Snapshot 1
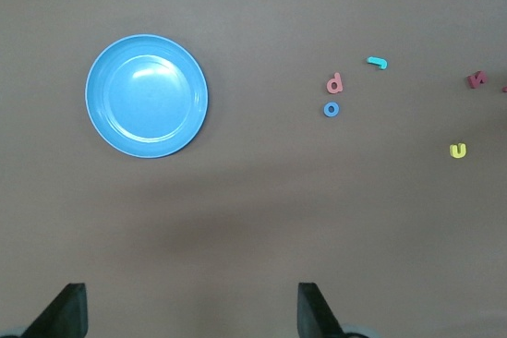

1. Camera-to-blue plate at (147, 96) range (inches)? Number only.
23.5
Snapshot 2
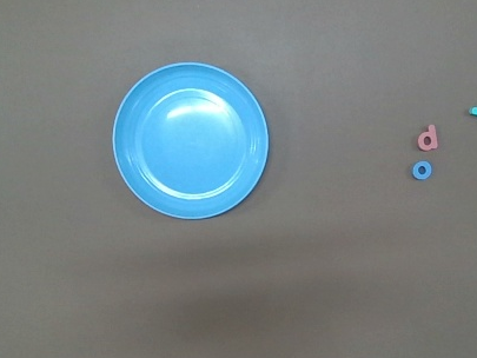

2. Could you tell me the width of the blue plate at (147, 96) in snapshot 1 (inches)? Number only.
7.8
